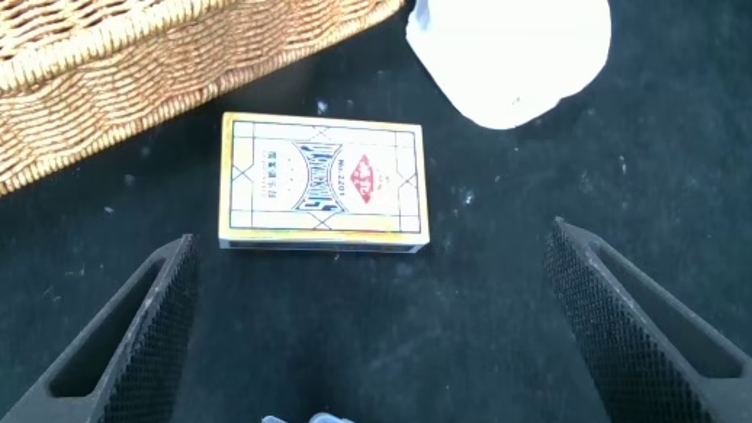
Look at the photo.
- Quick one: depth of the box located at x=323, y=175 in inches? Format: JSON
- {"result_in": 8.5}
- How wide do my fingers need to spread to hold the box located at x=323, y=175 in inches? Format: JSON
- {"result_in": 2.5}
- How long is the box located at x=323, y=175 in inches? Format: JSON
- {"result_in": 3.7}
